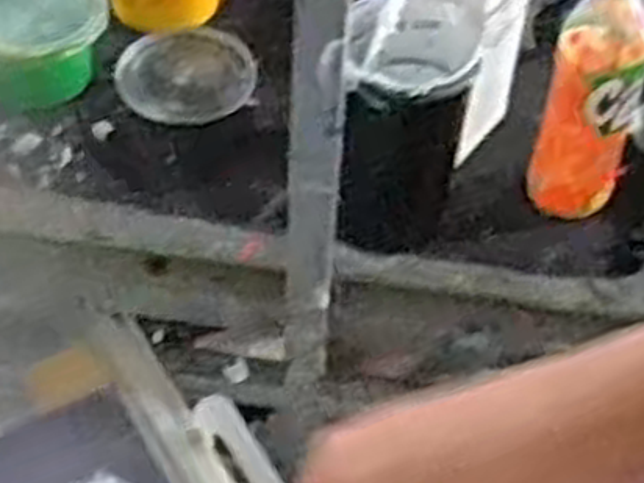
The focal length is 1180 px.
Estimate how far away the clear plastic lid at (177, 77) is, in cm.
99.8
